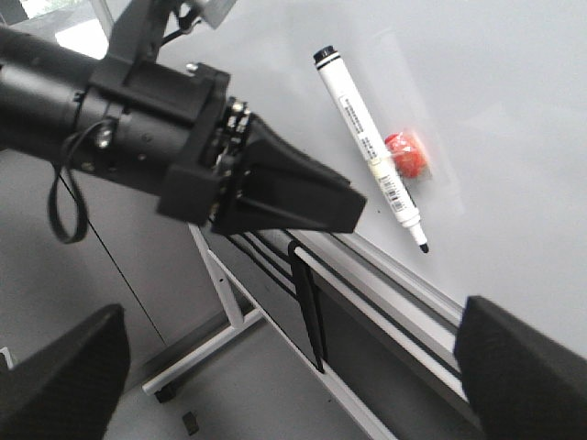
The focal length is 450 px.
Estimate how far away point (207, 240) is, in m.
1.02
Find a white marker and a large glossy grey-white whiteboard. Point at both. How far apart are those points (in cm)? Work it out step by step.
White marker: pixel (331, 66), depth ≈ 26.0 cm
Large glossy grey-white whiteboard: pixel (486, 77), depth ≈ 21.1 cm
Gap in the image plane ≈ 7.2 cm
Depth gap = 26.0 - 21.1 = 4.9 cm
Distance = sqrt(gap in the image plane^2 + depth gap^2) = sqrt(7.2^2 + 4.9^2) = 8.7 cm
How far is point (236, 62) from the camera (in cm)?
42.1
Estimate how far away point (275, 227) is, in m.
0.22
